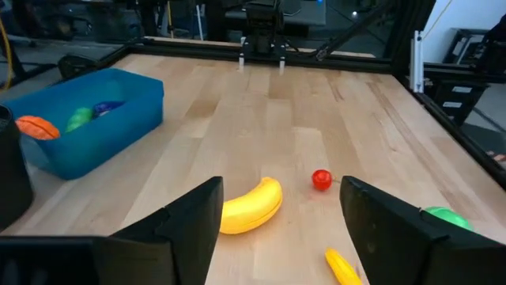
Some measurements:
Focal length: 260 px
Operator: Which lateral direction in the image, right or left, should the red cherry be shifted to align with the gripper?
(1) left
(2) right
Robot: 1
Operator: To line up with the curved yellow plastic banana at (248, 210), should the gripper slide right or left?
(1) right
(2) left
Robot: 2
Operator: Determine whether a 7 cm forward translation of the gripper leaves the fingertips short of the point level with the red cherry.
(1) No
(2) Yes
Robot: 2
